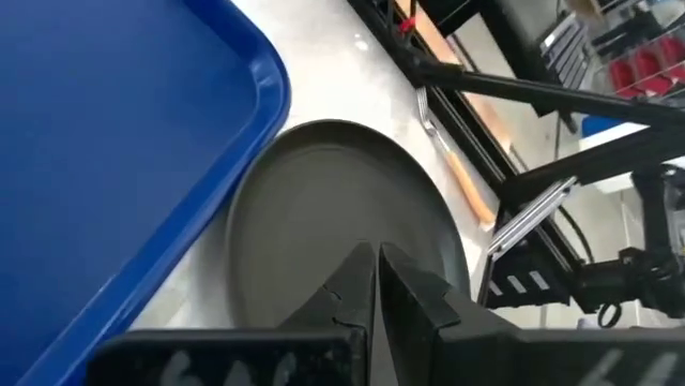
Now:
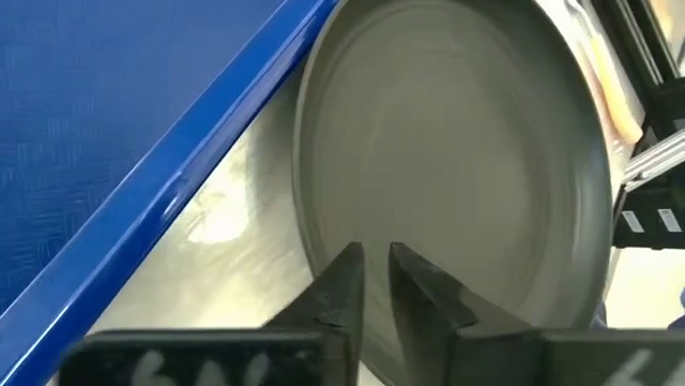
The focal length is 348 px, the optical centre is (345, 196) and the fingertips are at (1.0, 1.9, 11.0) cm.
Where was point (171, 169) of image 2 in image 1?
[135, 282]
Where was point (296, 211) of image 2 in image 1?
[227, 288]
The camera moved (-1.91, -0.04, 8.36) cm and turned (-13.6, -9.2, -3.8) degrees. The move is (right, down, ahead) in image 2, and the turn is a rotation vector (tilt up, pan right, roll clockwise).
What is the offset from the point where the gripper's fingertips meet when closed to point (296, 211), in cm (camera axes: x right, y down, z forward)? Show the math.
Same point in image 1: (227, 288)
Lens distortion: small, but the parallax is too slight for a reliable depth
Depth by eye ~ 13.2 cm
Right of the camera = (x - centre x) * depth / focal length = (296 - 345) * 13.2 / 348 = -1.9 cm
Down from the camera = (y - centre y) * depth / focal length = (211 - 196) * 13.2 / 348 = 0.6 cm
Offset = (right, down, depth) - fingertips = (-1.9, 0.6, 13.2) - (1.0, 1.9, 11.0) = (-2.9, -1.3, 2.2) cm
Between the fingers? no
